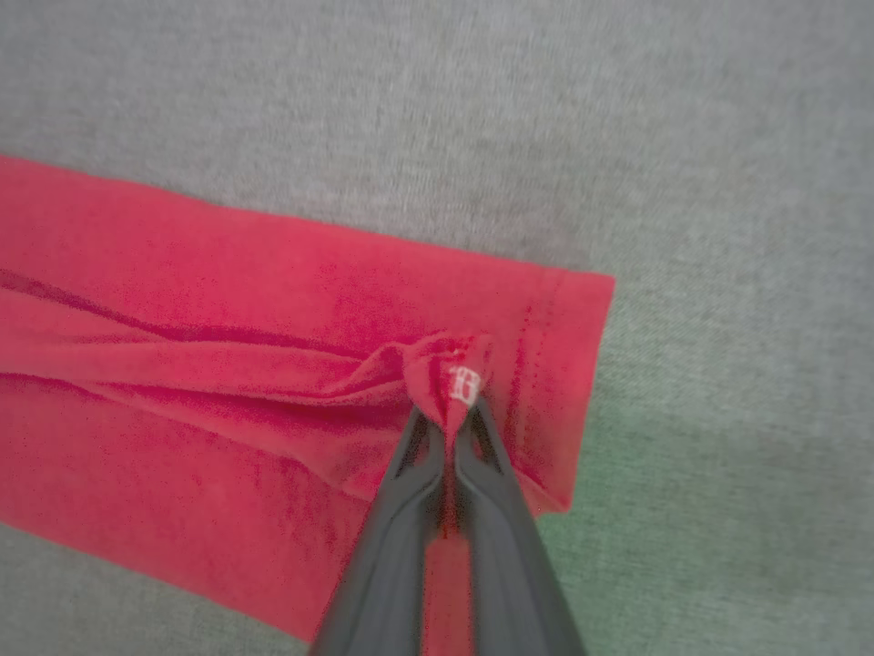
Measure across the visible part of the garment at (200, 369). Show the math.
Real span ≈ 11.5 cm
Edges: (158, 577), (234, 209)
Span in the image = √((234 − 158)² + (577 − 209)²) = 376 px
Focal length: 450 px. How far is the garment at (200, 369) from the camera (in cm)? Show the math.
Distance = focal length × real span ÷ span in the image = 450 × 11.5 ÷ 376 = 13.8 cm
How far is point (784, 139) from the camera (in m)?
0.137
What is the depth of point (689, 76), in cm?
14.3
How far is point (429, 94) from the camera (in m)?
0.146
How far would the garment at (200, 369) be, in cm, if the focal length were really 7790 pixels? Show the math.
Distance = focal length × real span ÷ span in the image = 7790 × 11.5 ÷ 376 = 238.3 cm
